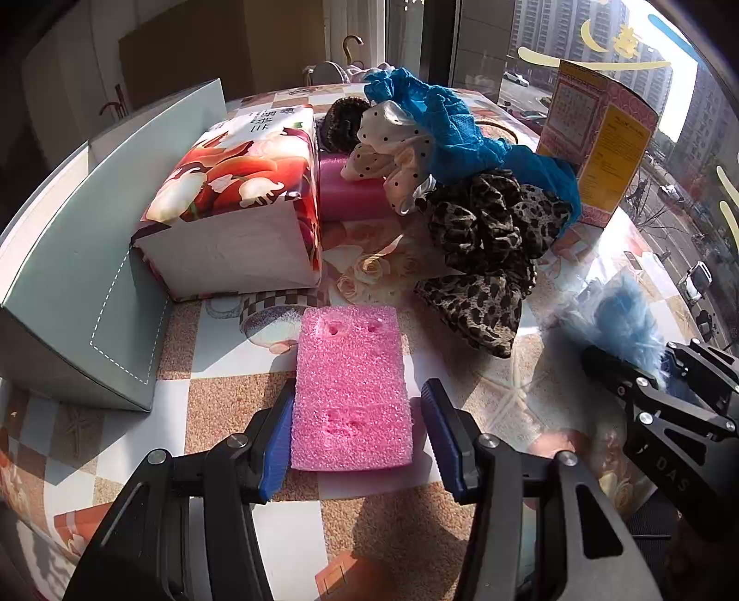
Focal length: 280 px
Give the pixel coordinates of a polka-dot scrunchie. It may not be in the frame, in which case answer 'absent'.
(393, 153)
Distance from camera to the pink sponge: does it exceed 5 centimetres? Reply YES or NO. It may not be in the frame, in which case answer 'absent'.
YES
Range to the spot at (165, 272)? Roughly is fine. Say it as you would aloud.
thirteen centimetres
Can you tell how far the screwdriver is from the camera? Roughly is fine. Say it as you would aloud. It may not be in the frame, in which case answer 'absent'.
absent
